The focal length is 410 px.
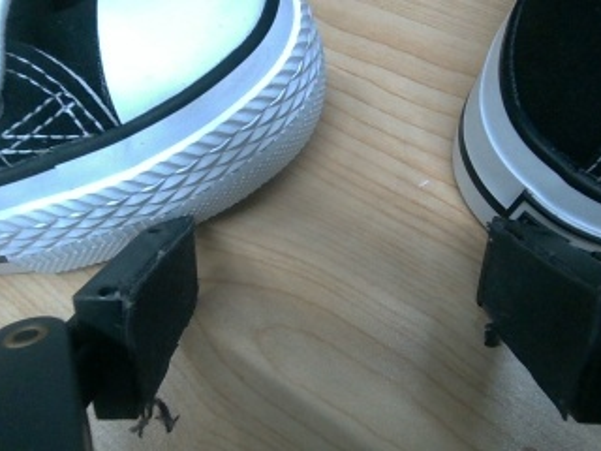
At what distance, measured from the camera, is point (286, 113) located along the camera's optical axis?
95mm

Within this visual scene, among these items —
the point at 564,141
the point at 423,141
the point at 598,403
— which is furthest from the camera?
the point at 423,141

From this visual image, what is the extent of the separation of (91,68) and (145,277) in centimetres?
4.8

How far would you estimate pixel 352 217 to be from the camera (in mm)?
118

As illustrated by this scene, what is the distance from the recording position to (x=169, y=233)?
8.5 centimetres

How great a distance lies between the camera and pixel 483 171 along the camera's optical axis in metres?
0.103

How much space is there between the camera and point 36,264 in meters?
0.095

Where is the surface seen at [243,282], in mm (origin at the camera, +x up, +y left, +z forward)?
(-15, 15, 109)

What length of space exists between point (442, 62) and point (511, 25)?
0.190 ft

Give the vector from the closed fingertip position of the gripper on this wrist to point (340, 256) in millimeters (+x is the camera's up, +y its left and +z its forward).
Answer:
(-2, -3, 0)

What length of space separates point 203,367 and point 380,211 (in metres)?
0.064

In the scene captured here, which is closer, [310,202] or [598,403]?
[598,403]

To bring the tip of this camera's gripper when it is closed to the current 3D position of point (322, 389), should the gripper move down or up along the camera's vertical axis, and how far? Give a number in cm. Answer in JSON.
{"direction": "down", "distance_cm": 3.2}

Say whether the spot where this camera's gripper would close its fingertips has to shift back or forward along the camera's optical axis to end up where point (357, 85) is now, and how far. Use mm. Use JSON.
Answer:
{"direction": "forward", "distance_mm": 30}

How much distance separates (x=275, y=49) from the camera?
0.089 m

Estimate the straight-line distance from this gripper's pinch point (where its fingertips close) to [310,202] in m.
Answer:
0.016

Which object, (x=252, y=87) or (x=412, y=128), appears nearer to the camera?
(x=252, y=87)

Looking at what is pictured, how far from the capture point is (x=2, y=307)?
10.5 centimetres

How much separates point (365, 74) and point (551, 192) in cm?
8.1

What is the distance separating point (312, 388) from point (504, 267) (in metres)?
0.051

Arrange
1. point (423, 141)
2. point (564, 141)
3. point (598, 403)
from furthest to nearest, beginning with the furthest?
point (423, 141) > point (564, 141) > point (598, 403)

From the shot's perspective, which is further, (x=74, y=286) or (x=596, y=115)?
(x=74, y=286)

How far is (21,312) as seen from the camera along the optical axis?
10.5 cm

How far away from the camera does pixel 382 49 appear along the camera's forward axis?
0.494 ft

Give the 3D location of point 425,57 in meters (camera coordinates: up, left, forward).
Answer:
(0.062, -0.046, 0.149)

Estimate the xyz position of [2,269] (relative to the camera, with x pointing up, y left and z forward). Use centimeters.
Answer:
(-1.1, 7.4, 10.0)
